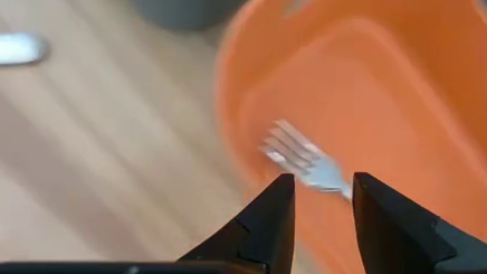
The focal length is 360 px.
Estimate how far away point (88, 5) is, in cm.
22.9
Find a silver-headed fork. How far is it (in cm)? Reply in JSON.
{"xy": [298, 158], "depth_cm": 25.1}
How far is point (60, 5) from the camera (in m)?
0.22
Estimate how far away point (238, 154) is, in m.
0.13
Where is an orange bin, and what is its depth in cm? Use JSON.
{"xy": [408, 88], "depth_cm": 28.2}
